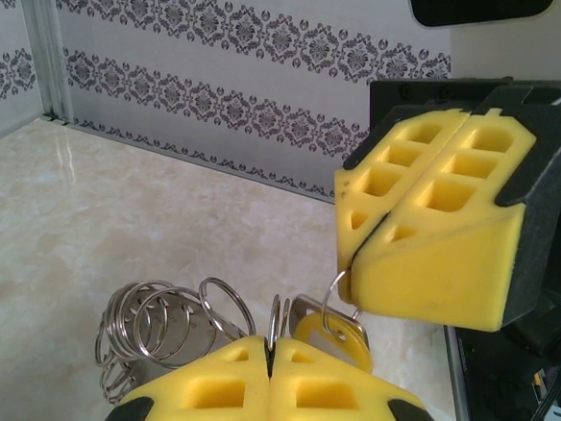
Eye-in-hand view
Query: How much distance separates the camera from the surface at [405, 136] in centimetres? Reply in plain English.
Result: The depth of the surface at [405, 136] is 11.8 centimetres.
Query: Depth of the surface at [355, 62] from the viewer in centimetres? Reply in plain English.
Result: Along the camera's viewing axis, the surface at [355, 62] is 58.1 centimetres out.
Query: For this image, is the surface at [110, 24] less than 30 centimetres away from the camera? (yes/no)
Result: no
Query: Is the surface at [130, 197] more remote from the camera than the surface at [69, 12]? (yes/no)
Result: no
Query: Range to the surface at [357, 300] in centimetres? Reply in plain English.
Result: Along the camera's viewing axis, the surface at [357, 300] is 9.1 centimetres out.
Query: What distance separates the surface at [188, 172] from the camera in centimetres? Reply in plain English.
Result: The surface at [188, 172] appears at a camera distance of 61.8 centimetres.
